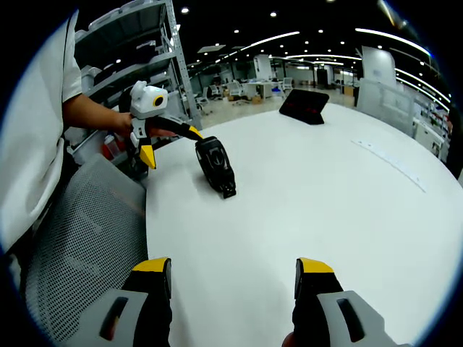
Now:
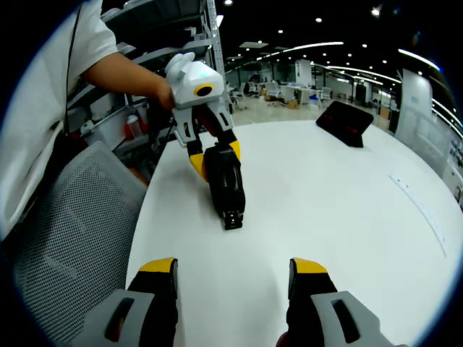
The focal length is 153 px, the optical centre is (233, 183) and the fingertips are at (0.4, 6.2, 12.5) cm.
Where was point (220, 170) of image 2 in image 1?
[212, 153]
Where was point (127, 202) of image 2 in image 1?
[132, 203]
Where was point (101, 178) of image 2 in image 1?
[105, 185]
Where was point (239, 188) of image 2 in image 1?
[227, 165]
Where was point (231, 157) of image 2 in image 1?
[217, 143]
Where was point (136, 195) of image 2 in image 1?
[137, 197]
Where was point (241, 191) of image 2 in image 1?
[229, 168]
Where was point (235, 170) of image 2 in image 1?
[222, 151]
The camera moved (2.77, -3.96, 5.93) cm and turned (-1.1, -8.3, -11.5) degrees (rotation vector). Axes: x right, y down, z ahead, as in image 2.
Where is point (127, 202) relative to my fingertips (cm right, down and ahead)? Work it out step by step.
Same point in image 1: (132, 203)
Lens distortion: large, but it mostly cancels out here
Corrected for the turn = (132, 203) rotated by (1.1, 8.3, 11.5) degrees = (160, 182)
Disparity in x = 160 - 127 = 33 px
Pixels from centre = 160 - 233 = -73 px
Depth = (focal length * move right - pixels from centre * move ahead) / disparity = (153 * 2.77 - (-73) * 5.93) / 33 = (423.81 - (-432.89)) / 33 = 856.7 / 33 = 26.0 cm
Right of the camera ≈ -21.8 cm
Down from the camera ≈ 3.9 cm
From the fingertips = (right, down, depth) - fingertips = (-21.8, 3.9, 26.0) - (0.4, 6.2, 12.5) = (-22.2, -2.3, 13.5) cm
Would the fingertips close on that exact spot? no
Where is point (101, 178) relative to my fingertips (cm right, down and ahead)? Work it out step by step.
Same point in image 1: (105, 185)
Lens distortion: too large to triangulate
Depth ≈ 20.4 cm
Right of the camera ≈ -24.2 cm
Down from the camera ≈ -0.8 cm
From the fingertips = (right, down, depth) - fingertips = (-24.2, -0.8, 20.4) - (0.4, 6.2, 12.5) = (-24.6, -7.0, 7.9) cm
Would the fingertips close on that exact spot? no
